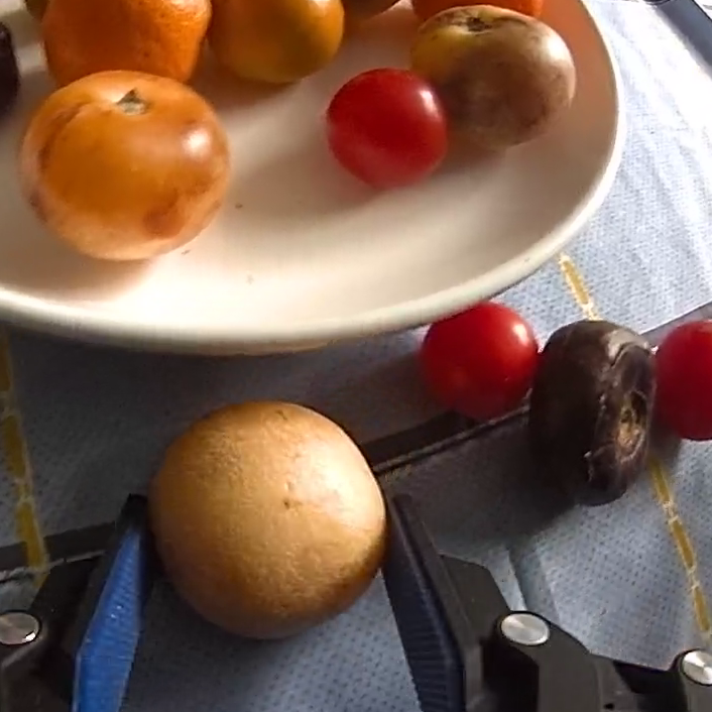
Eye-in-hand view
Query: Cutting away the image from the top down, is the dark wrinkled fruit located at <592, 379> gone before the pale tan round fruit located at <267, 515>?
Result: yes
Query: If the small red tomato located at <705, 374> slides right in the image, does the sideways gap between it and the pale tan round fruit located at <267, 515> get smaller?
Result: no
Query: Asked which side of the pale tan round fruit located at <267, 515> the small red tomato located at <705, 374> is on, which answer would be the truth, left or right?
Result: right
